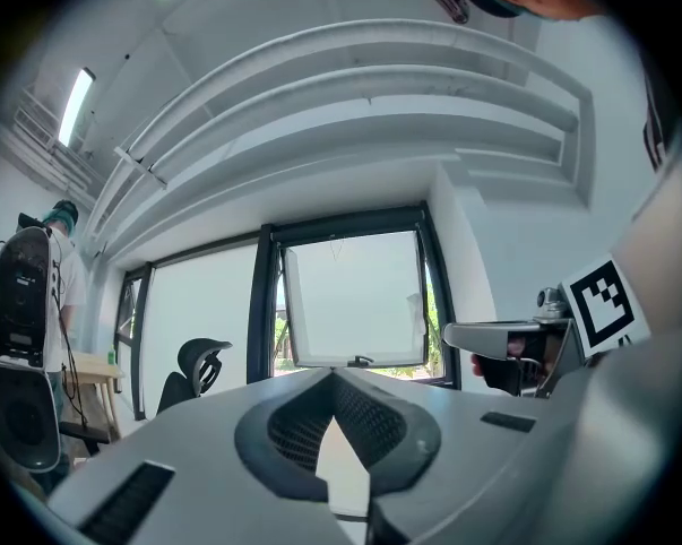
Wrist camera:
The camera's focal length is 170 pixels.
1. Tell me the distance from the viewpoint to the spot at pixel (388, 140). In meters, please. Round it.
0.69 m, roughly.
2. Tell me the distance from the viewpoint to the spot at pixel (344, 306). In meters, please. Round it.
0.98 m, roughly.
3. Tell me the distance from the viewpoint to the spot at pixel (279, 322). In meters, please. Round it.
0.96 m, roughly.
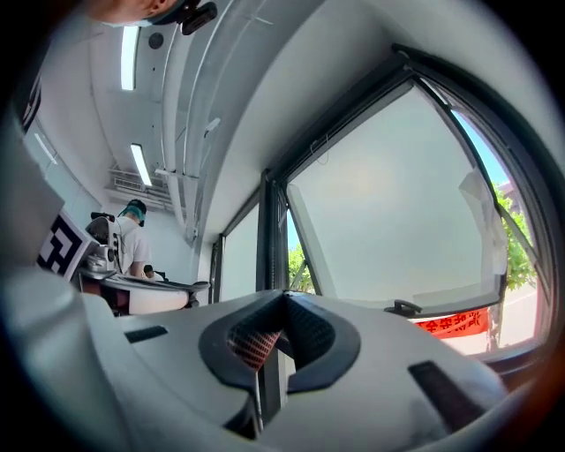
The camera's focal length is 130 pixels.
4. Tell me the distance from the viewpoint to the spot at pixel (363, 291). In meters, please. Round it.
0.49 m, roughly.
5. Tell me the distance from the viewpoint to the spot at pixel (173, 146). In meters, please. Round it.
0.79 m, roughly.
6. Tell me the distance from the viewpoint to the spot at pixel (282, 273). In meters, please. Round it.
0.61 m, roughly.
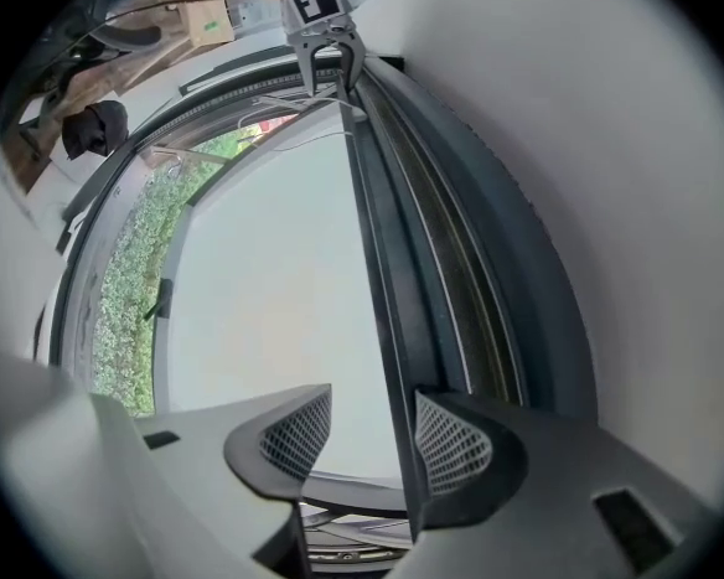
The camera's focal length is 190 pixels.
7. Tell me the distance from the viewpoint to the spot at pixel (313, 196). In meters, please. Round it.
0.34 m, roughly.
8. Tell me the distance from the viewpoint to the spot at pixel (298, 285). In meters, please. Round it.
0.29 m, roughly.
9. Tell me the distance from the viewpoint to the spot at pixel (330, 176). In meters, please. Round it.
0.34 m, roughly.
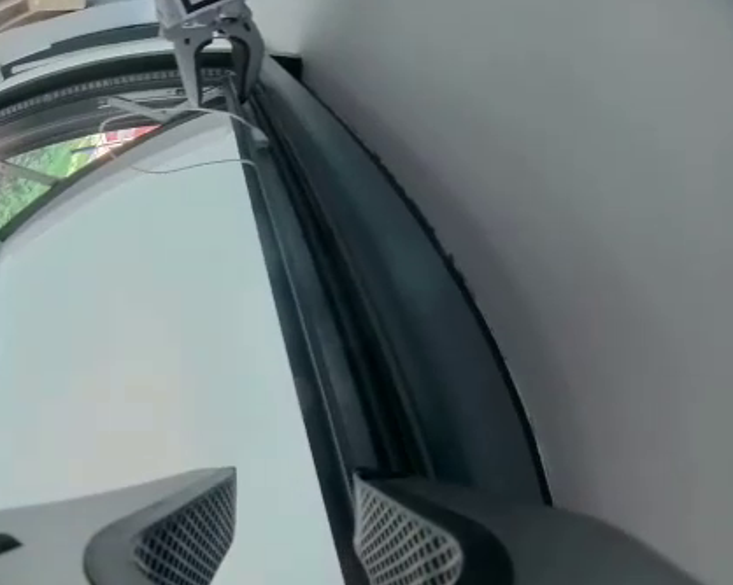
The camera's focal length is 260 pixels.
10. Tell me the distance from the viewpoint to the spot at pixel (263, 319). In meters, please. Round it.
0.26 m, roughly.
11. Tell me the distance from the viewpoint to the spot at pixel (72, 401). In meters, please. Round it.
0.17 m, roughly.
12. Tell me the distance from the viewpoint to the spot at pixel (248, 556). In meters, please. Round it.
0.14 m, roughly.
